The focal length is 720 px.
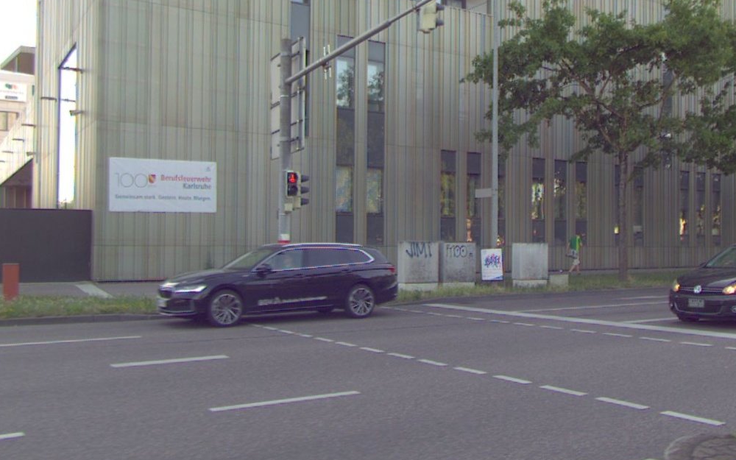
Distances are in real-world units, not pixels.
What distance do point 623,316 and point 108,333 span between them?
8.97 m

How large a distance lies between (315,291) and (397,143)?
14.6 m

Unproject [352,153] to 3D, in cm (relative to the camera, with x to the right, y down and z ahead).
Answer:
(-57, -272, 2677)

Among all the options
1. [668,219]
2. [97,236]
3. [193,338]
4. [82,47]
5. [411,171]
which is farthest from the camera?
[668,219]

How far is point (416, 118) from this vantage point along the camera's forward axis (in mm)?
28301

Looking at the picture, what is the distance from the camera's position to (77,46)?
24.5 metres

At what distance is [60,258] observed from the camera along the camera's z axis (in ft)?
72.6

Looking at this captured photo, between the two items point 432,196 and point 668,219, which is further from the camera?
point 668,219

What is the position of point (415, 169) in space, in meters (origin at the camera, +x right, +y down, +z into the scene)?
(1.84, -2.25, 28.16)

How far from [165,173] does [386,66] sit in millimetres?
9462

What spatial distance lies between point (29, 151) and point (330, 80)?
19.4 m

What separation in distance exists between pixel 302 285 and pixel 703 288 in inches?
282

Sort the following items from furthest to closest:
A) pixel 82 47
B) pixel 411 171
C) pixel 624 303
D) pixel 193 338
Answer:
pixel 411 171, pixel 82 47, pixel 624 303, pixel 193 338

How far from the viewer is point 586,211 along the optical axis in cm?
3313

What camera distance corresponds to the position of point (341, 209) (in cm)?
2652

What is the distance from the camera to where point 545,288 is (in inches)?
807

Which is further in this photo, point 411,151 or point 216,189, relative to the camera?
point 411,151

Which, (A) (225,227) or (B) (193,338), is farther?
(A) (225,227)

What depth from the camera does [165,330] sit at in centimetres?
1189

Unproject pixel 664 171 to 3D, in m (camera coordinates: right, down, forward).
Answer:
(14.77, -2.78, 35.93)

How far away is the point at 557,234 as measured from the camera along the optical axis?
105 ft

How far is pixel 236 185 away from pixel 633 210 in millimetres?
20282

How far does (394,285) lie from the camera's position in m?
15.2
